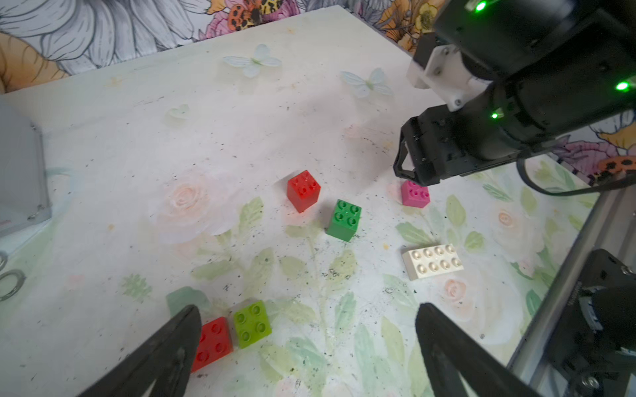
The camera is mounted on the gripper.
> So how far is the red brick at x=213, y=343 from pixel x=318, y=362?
4 in
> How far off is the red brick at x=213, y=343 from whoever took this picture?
8 in
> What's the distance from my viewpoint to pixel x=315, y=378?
9 in
